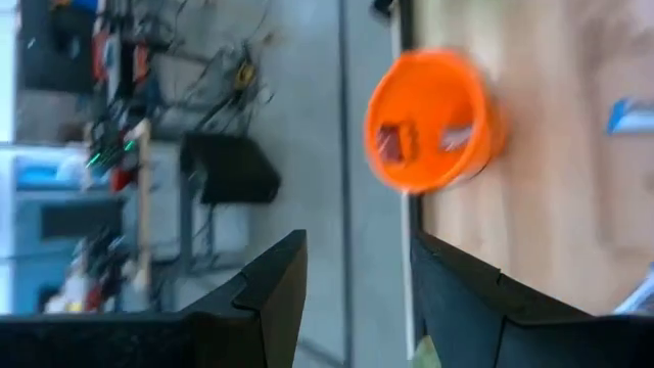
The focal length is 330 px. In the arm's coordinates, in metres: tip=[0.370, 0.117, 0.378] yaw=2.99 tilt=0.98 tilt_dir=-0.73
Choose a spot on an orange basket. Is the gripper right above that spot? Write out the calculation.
Orange basket: pixel (429, 122)
Where the gripper would land: (623, 232)
Error right in the picture ≈ -0.201 m
Error up in the picture ≈ 0.163 m
Picture right, in the arm's axes = (cos(yaw), sin(yaw)) = (cos(2.99), sin(2.99)) = (-0.989, 0.151)
Picture up, in the arm's axes = (-sin(yaw), cos(yaw)) = (-0.151, -0.989)
Move = error right · picture right + error up · picture up = -0.201 · (-0.989, 0.151) + 0.163 · (-0.151, -0.989) = (0.174, -0.192) m
New position = tip + move = (0.370, 0.117) + (0.174, -0.192) = (0.544, -0.075) m
Distance to move = √(0.174² + (-0.192)²) = 0.259 m
Lined up (within 0.02 m)? 0.259 ≥ 0.02, so no
